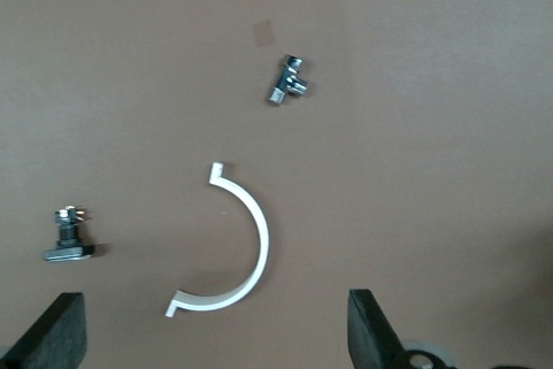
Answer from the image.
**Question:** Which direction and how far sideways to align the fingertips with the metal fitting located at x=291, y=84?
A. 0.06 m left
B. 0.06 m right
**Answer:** B.

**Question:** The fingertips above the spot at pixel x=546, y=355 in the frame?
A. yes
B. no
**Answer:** A.

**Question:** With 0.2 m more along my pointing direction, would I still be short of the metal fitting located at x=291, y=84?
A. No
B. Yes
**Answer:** B.

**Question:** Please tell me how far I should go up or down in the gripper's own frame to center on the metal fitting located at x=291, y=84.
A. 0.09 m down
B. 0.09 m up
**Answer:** B.

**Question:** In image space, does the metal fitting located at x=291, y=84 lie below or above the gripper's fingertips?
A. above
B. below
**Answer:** A.

